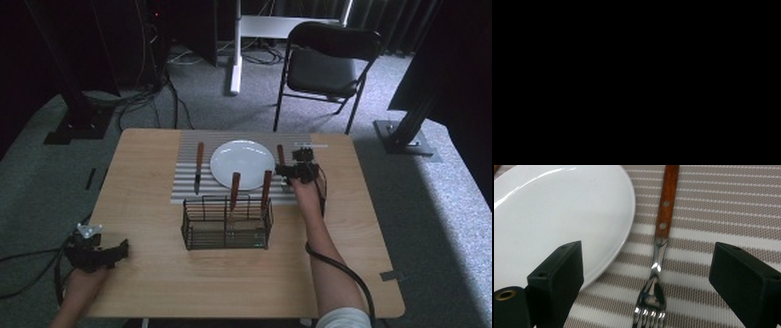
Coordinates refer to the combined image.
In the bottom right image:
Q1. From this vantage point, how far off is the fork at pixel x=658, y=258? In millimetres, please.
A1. 169

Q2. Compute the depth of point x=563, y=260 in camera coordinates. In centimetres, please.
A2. 8

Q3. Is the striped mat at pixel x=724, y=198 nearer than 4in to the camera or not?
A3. no

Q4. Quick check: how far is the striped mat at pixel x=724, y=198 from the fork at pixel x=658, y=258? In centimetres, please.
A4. 9

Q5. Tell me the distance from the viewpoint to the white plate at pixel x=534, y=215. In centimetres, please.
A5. 21

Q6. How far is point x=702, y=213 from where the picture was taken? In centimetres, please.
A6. 19

